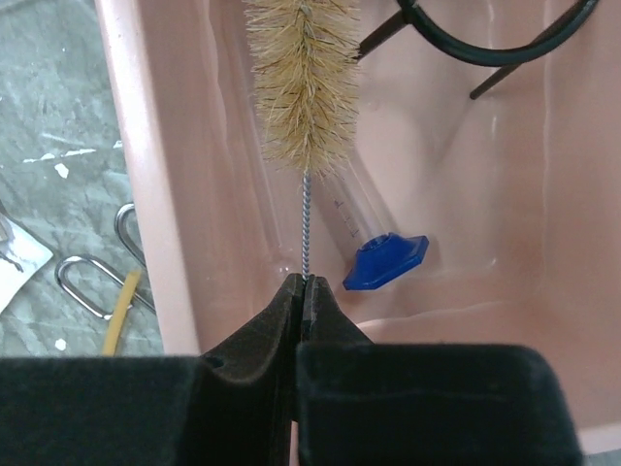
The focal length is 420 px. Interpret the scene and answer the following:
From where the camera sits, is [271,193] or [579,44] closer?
[579,44]

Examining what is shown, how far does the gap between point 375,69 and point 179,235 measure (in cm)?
18.3

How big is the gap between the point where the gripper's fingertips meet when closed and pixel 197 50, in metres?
0.11

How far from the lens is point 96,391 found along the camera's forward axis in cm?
3.3

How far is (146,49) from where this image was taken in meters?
0.11

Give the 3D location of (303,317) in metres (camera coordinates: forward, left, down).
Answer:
(0.102, 0.002, 0.021)

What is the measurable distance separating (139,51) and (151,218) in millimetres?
45

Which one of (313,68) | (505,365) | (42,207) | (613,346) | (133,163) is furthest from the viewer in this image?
(42,207)

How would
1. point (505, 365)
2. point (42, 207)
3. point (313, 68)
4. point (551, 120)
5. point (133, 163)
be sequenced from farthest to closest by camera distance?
point (42, 207), point (551, 120), point (133, 163), point (313, 68), point (505, 365)

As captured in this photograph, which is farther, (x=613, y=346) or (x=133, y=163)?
(x=613, y=346)

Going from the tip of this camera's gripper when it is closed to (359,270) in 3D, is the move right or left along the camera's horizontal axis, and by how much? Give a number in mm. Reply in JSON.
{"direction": "right", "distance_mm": 30}

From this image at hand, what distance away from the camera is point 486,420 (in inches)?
1.18

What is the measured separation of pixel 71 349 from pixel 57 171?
4.53 inches

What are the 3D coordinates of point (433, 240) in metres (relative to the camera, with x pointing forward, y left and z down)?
(0.280, -0.082, 0.005)

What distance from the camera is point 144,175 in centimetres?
12.0

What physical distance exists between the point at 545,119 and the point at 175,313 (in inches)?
8.70

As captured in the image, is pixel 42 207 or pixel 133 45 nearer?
pixel 133 45

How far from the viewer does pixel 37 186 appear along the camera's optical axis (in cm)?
25.5

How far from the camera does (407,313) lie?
0.26 meters

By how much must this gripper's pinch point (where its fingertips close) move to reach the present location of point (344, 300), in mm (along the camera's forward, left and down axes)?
(118, -23, 25)

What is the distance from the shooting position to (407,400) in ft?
0.10

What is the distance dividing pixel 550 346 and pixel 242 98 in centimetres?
21.5

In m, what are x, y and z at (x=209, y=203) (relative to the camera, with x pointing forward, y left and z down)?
(0.167, 0.040, -0.012)

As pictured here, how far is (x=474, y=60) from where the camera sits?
13.8cm

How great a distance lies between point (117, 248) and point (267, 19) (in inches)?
8.29

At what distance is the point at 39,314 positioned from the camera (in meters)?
0.27

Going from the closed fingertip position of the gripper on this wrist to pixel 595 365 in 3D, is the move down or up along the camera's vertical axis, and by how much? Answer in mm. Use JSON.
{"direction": "down", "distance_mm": 43}
